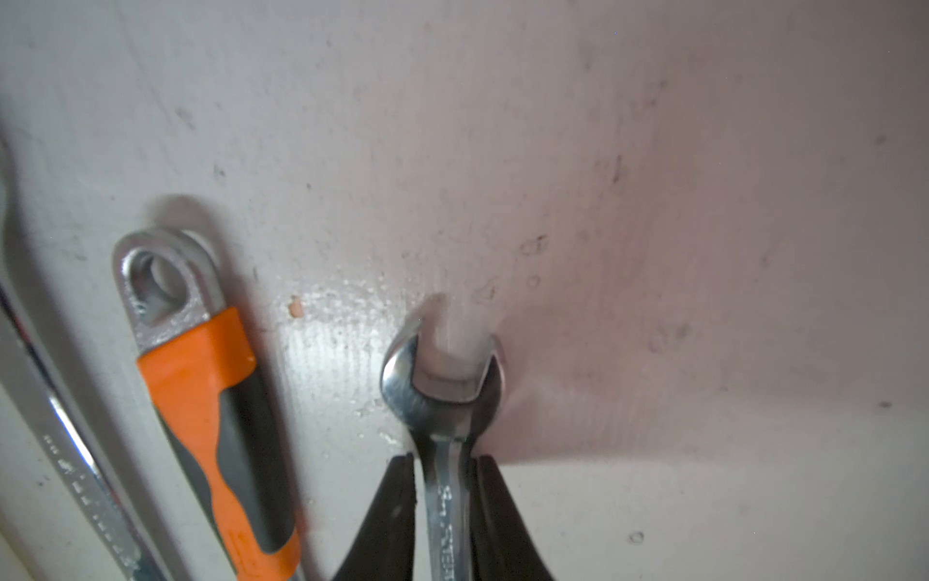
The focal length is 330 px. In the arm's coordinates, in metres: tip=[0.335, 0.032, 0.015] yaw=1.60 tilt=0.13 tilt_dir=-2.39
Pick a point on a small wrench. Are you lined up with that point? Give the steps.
Small wrench: at (442, 383)
Spot straight below the gripper: (453, 475)
Error right in the picture: about -0.003 m
Error up in the picture: about 0.028 m
Picture right, in the arm's axes = (cos(yaw), sin(yaw)) = (cos(1.60), sin(1.60)) = (-0.029, 1.000)
Picture up, in the arm's axes = (-sin(yaw), cos(yaw)) = (-1.000, -0.029)
Move = error right * picture right + error up * picture up = -0.003 * (-0.029, 1.000) + 0.028 * (-1.000, -0.029) = (-0.028, -0.004) m
New position = tip + move = (0.335, 0.032) + (-0.028, -0.004) = (0.307, 0.028) m
Distance to move = sqrt((-0.028)^2 + (-0.004)^2) = 0.028 m
Lined up (within 0.02 m)? 0.028 >= 0.02, so no
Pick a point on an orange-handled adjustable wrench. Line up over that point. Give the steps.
Orange-handled adjustable wrench: at (211, 426)
Spot straight below the gripper: (453, 475)
Error right in the picture: about -0.065 m
Error up in the picture: about 0.018 m
Picture right, in the arm's axes = (cos(yaw), sin(yaw)) = (cos(1.60), sin(1.60)) = (-0.029, 1.000)
Picture up, in the arm's axes = (-sin(yaw), cos(yaw)) = (-1.000, -0.029)
Move = error right * picture right + error up * picture up = -0.065 * (-0.029, 1.000) + 0.018 * (-1.000, -0.029) = (-0.016, -0.066) m
New position = tip + move = (0.335, 0.032) + (-0.016, -0.066) = (0.319, -0.034) m
Distance to move = sqrt((-0.016)^2 + (-0.066)^2) = 0.068 m
Lined up before moving (within 0.02 m)? 0.068 >= 0.02, so no
